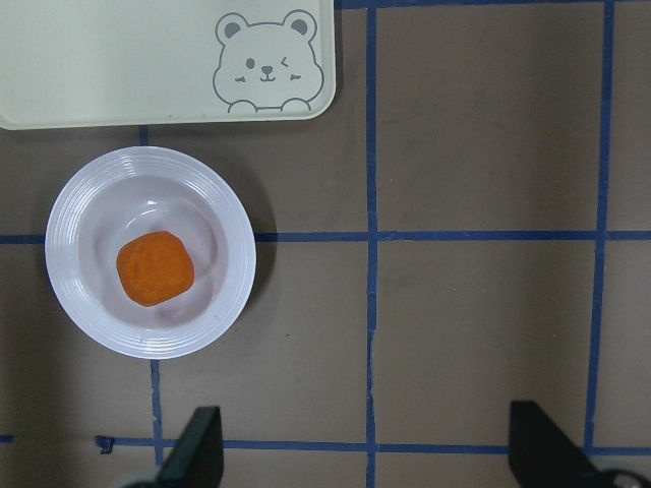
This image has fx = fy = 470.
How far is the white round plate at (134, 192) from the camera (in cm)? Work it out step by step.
Physical size ≈ 22.0 cm
Edges: (150, 146), (150, 358)
Size in the image = 358 − 146 = 212 px
Distance from the camera = focal length × physical size / size in the image = 470 × 22.0 / 212 = 48.8 cm
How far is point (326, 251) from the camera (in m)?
0.505
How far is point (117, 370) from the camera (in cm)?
53.2
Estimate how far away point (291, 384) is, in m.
0.523
